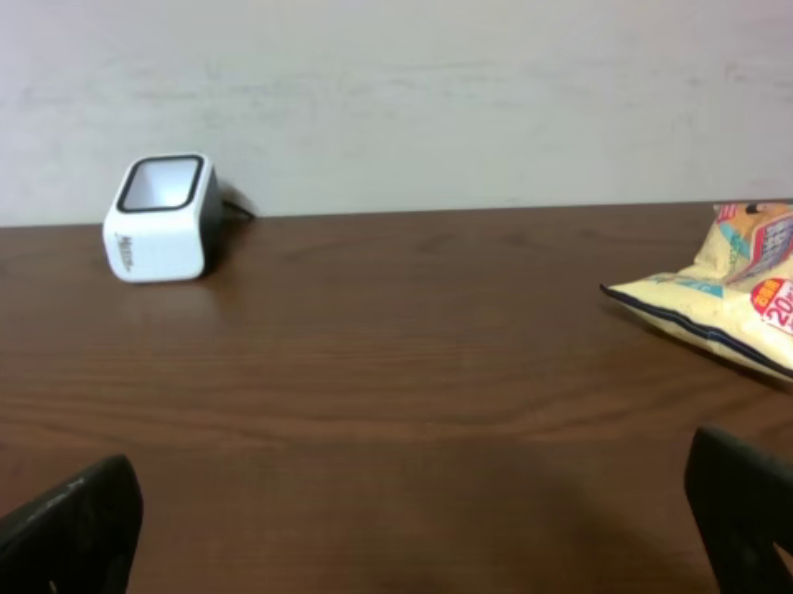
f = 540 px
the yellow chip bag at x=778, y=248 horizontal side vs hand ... right
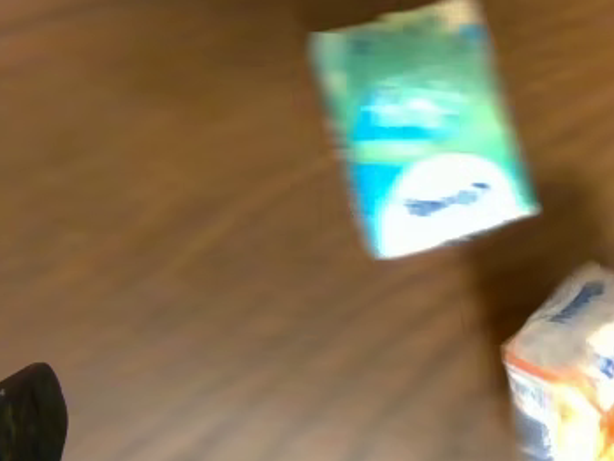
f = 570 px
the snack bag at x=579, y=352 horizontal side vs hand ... right
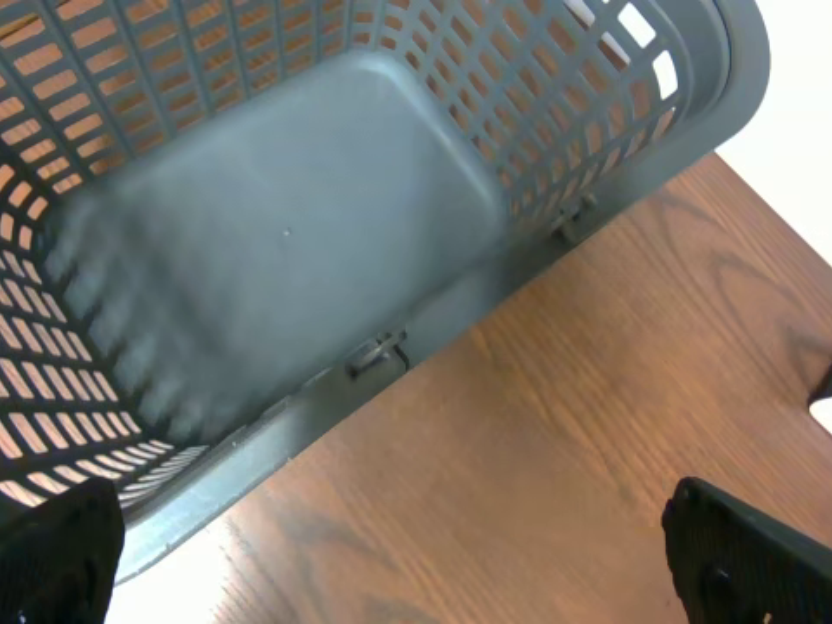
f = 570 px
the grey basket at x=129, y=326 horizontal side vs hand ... left
